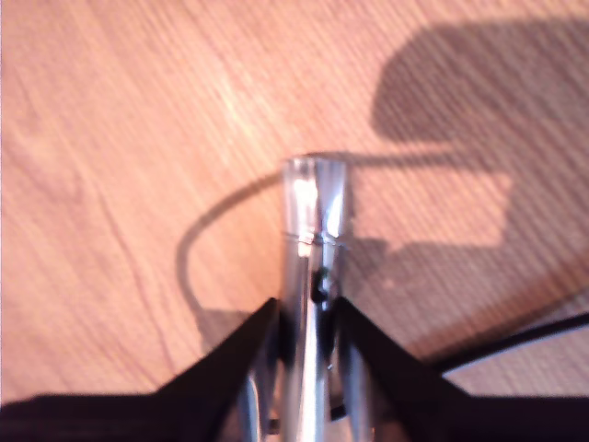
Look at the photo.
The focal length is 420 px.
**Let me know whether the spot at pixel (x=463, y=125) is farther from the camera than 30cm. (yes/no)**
no

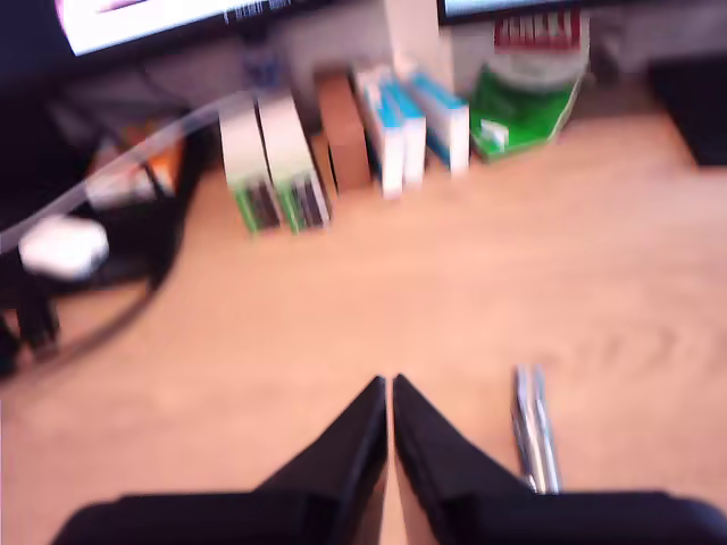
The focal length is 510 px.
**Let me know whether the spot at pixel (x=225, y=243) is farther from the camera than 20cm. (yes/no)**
yes

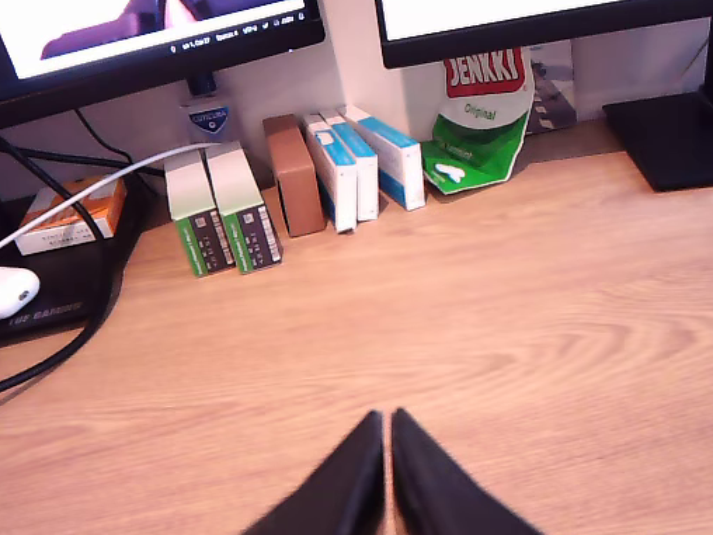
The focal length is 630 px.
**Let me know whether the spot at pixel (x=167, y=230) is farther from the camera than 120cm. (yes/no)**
no

